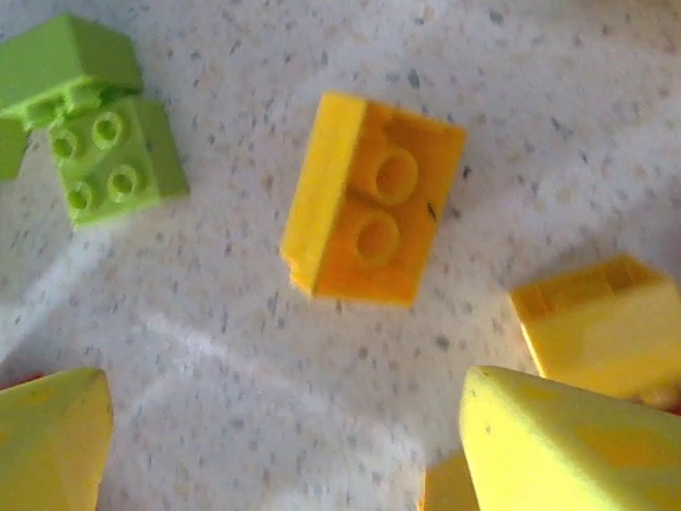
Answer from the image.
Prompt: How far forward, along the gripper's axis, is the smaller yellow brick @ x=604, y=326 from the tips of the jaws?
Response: 0.022 m

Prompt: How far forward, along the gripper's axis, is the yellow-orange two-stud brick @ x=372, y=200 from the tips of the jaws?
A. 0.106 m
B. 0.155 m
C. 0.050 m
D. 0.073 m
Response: C

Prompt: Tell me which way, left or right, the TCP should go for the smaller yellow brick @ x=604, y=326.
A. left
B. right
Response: B

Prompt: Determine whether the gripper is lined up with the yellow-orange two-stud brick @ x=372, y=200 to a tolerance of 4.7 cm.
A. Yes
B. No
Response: A

